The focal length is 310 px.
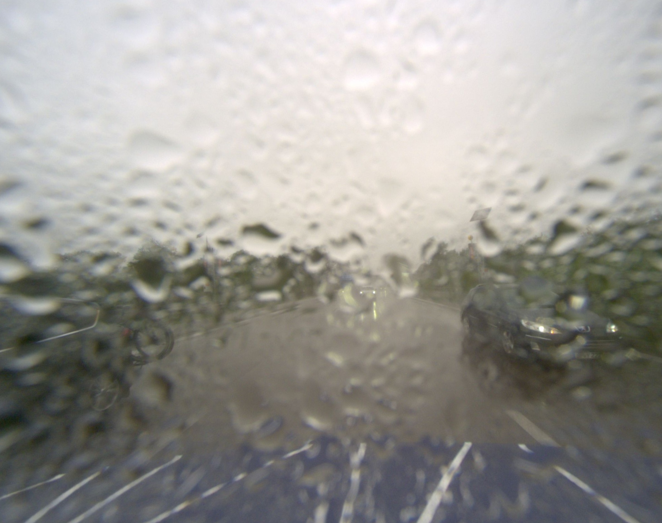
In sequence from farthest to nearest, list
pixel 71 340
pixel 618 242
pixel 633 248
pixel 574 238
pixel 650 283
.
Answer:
pixel 574 238
pixel 618 242
pixel 633 248
pixel 650 283
pixel 71 340

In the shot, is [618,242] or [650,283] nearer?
[650,283]

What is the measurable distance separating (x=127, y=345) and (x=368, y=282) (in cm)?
589

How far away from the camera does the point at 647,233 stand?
103ft

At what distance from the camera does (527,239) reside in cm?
5970

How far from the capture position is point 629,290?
7.54m

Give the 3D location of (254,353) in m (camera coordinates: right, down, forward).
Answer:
(-1.87, 2.37, 7.95)

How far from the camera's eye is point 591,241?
38.1 metres

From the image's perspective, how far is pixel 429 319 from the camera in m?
12.9

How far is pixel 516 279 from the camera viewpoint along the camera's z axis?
13.6 meters

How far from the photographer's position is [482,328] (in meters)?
7.11

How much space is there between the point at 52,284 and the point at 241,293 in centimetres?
1933

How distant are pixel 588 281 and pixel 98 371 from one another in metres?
11.3

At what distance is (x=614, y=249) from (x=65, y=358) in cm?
4551

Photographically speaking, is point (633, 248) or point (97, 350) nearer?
point (97, 350)

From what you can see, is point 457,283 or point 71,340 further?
point 457,283

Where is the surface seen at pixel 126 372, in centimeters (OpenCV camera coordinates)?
(-308, 173, 500)

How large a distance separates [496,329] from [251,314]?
52.9 feet

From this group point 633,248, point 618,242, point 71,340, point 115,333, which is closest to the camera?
point 71,340

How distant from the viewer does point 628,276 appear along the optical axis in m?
7.37

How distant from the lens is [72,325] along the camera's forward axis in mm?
4003

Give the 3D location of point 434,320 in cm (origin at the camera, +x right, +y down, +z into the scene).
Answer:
(446, 253, 1252)

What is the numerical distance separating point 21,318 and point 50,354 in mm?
443
